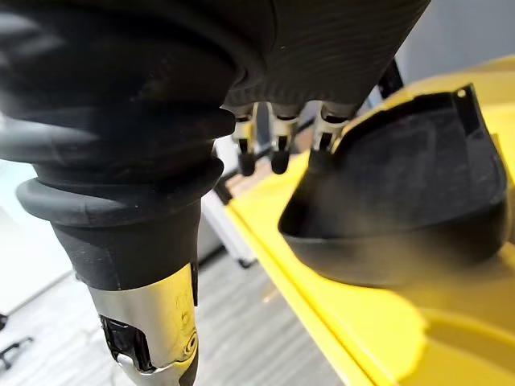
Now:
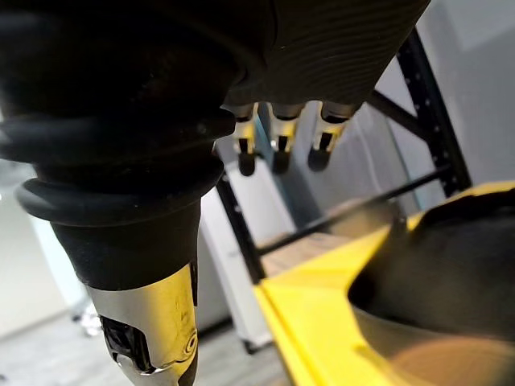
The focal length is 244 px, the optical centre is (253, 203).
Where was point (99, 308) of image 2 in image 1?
on the gripper
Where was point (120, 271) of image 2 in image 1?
on the gripper
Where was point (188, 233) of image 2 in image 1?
on the gripper
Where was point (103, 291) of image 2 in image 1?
on the gripper
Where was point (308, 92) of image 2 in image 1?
on the gripper
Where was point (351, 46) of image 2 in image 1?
on the gripper
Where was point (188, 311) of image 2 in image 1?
on the gripper
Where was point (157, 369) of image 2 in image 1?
on the gripper
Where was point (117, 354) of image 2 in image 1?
on the gripper
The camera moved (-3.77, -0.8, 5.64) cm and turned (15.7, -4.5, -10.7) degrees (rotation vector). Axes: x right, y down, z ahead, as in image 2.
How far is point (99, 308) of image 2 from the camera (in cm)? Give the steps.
In image 1: it moves with the camera, so can't triangulate
Depth by eye ≈ 6.9 cm
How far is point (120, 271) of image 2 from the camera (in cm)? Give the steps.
In image 1: it moves with the camera, so can't triangulate
Depth by eye ≈ 6.2 cm
